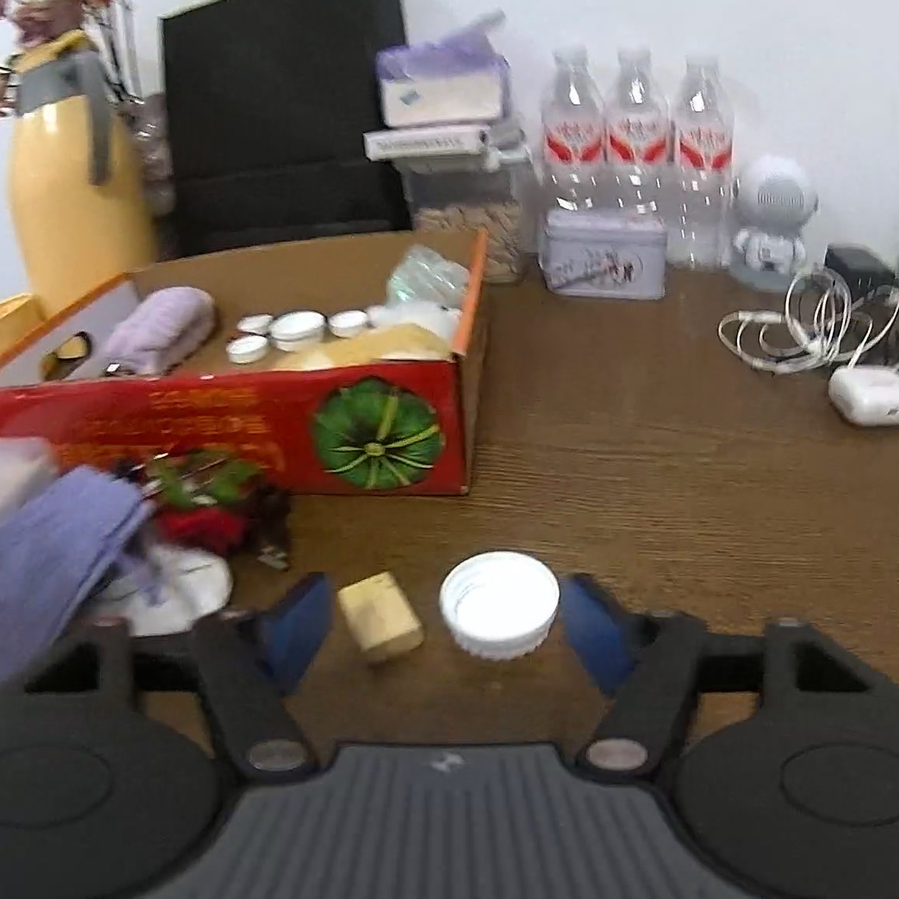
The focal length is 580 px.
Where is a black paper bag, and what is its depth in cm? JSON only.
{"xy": [285, 113], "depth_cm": 45.7}
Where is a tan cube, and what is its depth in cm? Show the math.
Location: (382, 615)
Edges: (350, 635), (409, 601)
Size in the image = √((409 − 350)² + (635 − 601)²) = 68 px
Actual size ≈ 2.4 cm
Depth = focal length × actual size ÷ size in the image = 580 × 2.4 ÷ 68 = 20.5 cm
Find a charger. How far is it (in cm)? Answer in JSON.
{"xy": [873, 393], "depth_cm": 27.3}
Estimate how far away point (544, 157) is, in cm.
48.3
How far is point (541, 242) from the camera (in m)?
0.465
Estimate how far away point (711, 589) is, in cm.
20.3
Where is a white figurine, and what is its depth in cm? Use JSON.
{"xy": [772, 214], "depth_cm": 44.2}
